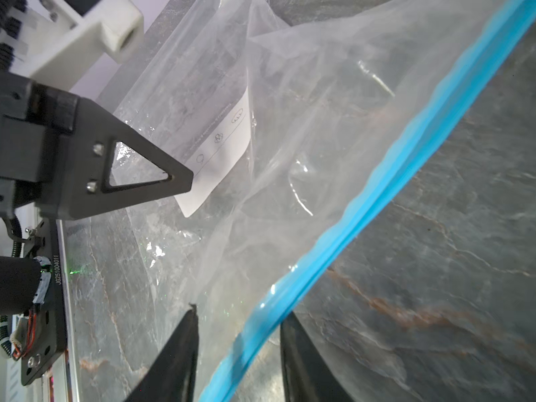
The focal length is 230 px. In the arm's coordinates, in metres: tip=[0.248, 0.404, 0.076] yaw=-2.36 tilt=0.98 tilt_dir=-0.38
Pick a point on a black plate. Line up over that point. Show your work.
Black plate: pixel (46, 313)
Spot straight below the gripper: (286, 312)
Gap right in the image ~ -0.295 m
Gap up in the image ~ -0.007 m
Image right, in the arm's axes = (cos(yaw), sin(yaw)) = (cos(-2.36), sin(-2.36)) = (-0.710, -0.704)
Image up, in the arm's axes = (-sin(yaw), cos(yaw)) = (0.704, -0.710)
Move = gap right * image right + gap up * image up = -0.295 * (-0.710, -0.704) + (-0.007) * (0.704, -0.710) = (0.205, 0.213) m
Goal = tip + move = (0.248, 0.404) + (0.205, 0.213) = (0.453, 0.617) m
Length of the move = sqrt(0.205**2 + 0.213**2) = 0.296 m
Lined up before the move (within 0.02 m)? 0.296 >= 0.02, so no
